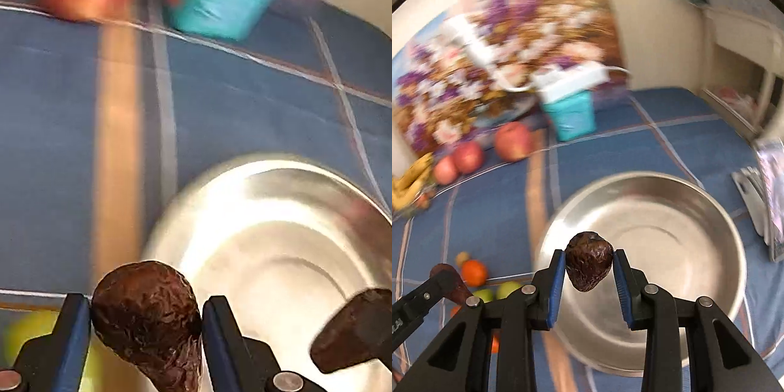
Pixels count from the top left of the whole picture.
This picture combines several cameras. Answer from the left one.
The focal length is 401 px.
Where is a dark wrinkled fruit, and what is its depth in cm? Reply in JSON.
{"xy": [151, 338], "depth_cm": 11.1}
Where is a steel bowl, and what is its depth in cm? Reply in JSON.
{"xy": [298, 197], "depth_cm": 26.2}
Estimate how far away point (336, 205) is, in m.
0.265
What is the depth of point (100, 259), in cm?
21.8
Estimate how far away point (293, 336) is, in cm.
23.2
